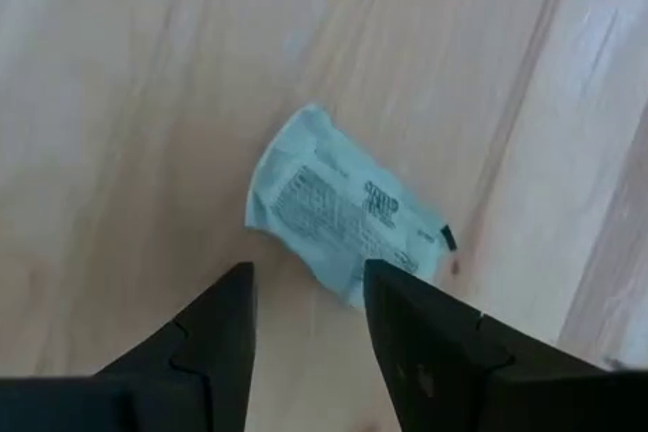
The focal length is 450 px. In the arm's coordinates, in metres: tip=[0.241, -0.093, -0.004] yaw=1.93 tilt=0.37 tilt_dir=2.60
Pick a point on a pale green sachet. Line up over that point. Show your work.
Pale green sachet: pixel (349, 223)
Spot straight below the gripper: (296, 267)
Gap right in the picture ≈ 0.014 m
Gap up in the picture ≈ 0.011 m
Picture right, in the arm's axes = (cos(yaw), sin(yaw)) = (cos(1.93), sin(1.93)) = (-0.352, 0.936)
Picture up, in the arm's axes = (-sin(yaw), cos(yaw)) = (-0.936, -0.352)
Move = gap right · picture right + gap up · picture up = 0.014 · (-0.352, 0.936) + 0.011 · (-0.936, -0.352) = (-0.015, 0.009) m
Goal = tip + move = (0.241, -0.093) + (-0.015, 0.009) = (0.226, -0.084) m
Distance to move = √((-0.015)² + 0.009²) = 0.017 m
Lined up to begin with (within 0.02 m)? 0.017 < 0.02, so yes
